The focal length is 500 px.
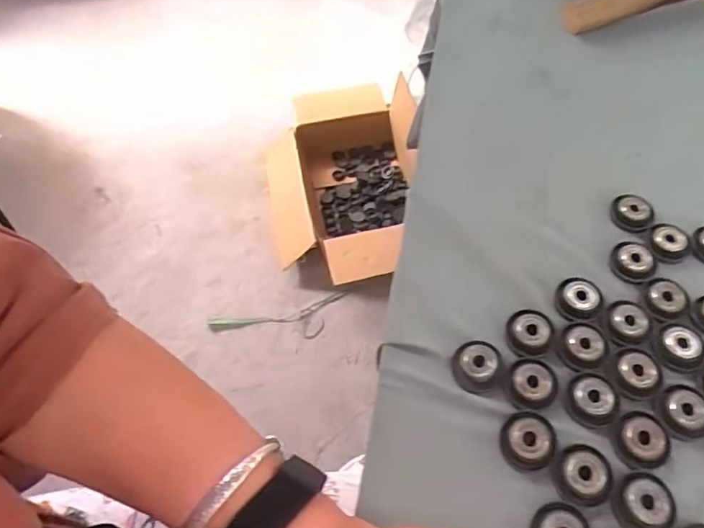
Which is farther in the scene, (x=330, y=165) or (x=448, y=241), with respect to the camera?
(x=330, y=165)

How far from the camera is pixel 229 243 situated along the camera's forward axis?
4.225 ft

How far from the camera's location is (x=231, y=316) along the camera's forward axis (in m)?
1.144

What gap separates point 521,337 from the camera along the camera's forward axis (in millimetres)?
304

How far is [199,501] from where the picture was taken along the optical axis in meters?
0.230

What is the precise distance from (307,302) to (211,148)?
26.42 inches

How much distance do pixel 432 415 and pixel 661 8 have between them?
46.7 cm

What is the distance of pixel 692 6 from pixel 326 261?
2.449 feet

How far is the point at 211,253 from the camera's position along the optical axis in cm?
127.7

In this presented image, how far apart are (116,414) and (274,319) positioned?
88.6 centimetres

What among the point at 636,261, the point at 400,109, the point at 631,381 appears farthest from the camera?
the point at 400,109

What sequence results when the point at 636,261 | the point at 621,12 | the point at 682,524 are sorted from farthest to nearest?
the point at 621,12 > the point at 636,261 > the point at 682,524

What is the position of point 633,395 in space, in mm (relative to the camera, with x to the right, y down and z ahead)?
(168, 79, 277)

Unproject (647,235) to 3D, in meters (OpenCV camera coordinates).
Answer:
(0.216, -0.021, 0.338)

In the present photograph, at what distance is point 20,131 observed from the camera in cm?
152.0

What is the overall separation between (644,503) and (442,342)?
0.467ft

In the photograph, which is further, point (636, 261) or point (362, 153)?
point (362, 153)

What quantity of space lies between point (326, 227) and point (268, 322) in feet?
0.922

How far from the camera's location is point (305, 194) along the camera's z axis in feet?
4.201

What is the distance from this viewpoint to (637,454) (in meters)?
0.258

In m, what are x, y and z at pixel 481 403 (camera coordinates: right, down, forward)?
(0.078, 0.083, 0.290)

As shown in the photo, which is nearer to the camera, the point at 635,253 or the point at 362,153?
the point at 635,253

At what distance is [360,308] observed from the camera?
1.085 m
